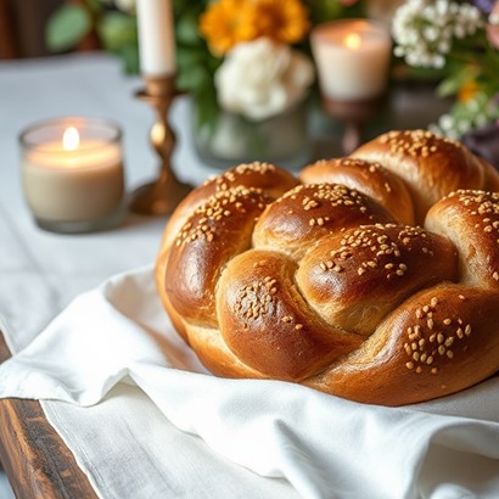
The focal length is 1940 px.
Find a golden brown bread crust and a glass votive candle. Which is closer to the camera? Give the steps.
Golden brown bread crust: pixel (371, 274), depth ≈ 106.9 cm
Glass votive candle: pixel (73, 173), depth ≈ 138.7 cm
Depths: 106.9 < 138.7
Closer to the camera: golden brown bread crust
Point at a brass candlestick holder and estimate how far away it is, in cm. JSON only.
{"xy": [163, 147], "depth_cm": 146.0}
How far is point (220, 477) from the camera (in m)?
1.052
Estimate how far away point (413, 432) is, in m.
1.041
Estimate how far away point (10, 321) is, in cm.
125.4
